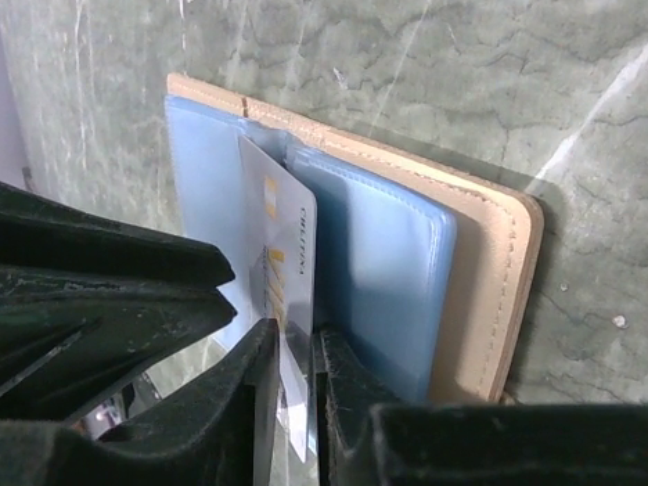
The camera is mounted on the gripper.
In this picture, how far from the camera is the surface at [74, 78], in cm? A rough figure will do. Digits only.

35

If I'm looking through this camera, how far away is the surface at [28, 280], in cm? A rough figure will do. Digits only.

14

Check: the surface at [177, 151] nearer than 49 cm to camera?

Yep

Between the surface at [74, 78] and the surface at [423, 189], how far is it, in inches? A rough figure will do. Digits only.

12

